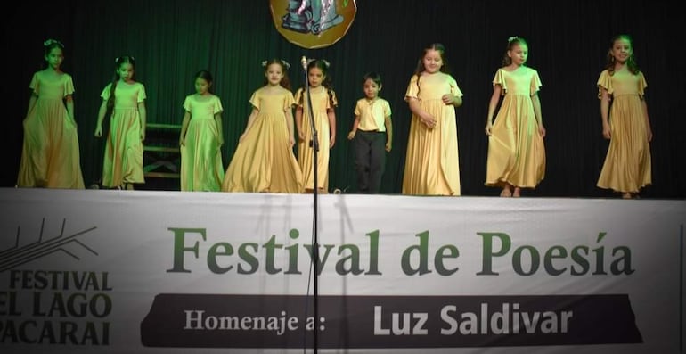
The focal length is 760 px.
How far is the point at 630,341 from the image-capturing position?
170 inches

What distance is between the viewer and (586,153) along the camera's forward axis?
8.80 m

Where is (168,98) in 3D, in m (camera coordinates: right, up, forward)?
(-1.95, 0.88, 8.55)

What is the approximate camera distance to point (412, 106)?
19.9 ft

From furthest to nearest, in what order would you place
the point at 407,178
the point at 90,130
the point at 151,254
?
the point at 90,130 > the point at 407,178 > the point at 151,254

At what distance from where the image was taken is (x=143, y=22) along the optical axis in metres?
8.52

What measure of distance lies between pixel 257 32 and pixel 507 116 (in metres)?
3.44

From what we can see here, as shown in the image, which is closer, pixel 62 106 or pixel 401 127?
pixel 62 106

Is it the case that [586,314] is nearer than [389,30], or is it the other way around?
[586,314]

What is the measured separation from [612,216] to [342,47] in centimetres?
489

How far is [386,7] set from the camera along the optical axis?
28.3 feet

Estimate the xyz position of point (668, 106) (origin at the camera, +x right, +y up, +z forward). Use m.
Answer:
(3.67, 0.79, 8.59)

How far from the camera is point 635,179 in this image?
6.34 metres

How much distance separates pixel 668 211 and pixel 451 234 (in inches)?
50.2

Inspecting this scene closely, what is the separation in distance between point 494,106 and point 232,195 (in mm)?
2875

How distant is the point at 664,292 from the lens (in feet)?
14.3

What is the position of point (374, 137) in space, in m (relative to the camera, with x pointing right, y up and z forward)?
(0.28, 0.34, 6.68)

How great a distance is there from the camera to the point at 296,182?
668cm

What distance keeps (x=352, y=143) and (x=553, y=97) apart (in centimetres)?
237

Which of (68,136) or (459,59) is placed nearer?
(68,136)

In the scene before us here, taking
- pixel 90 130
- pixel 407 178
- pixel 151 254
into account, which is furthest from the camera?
pixel 90 130

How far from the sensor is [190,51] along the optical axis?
28.2 feet

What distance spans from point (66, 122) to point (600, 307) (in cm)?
470
